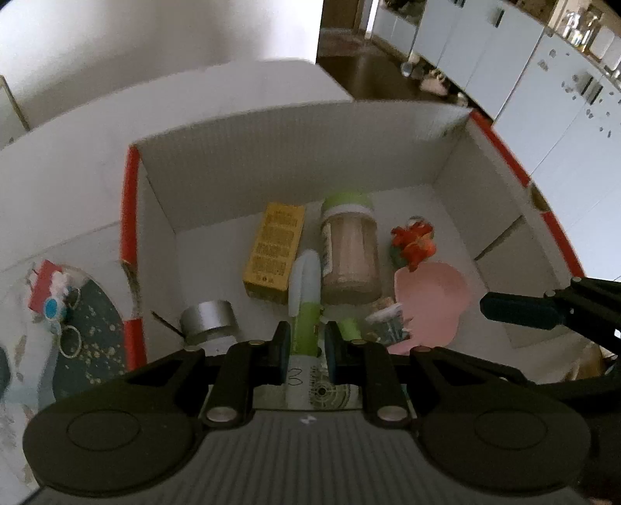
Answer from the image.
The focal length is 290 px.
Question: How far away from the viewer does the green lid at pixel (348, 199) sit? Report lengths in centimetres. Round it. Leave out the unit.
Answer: 22

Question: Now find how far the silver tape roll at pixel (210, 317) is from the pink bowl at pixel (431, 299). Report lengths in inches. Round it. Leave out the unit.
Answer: 6

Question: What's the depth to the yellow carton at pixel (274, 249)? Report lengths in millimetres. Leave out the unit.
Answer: 203

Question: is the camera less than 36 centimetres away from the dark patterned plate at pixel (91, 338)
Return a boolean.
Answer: true

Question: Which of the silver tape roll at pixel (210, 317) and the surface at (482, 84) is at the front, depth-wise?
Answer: silver tape roll at pixel (210, 317)

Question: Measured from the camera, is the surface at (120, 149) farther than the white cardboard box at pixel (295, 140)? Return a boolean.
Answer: true

